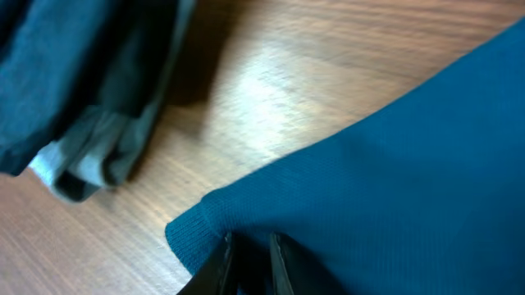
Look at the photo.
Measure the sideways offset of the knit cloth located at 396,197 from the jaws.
Right by 45mm.
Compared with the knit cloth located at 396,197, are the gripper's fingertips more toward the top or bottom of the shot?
Bottom.
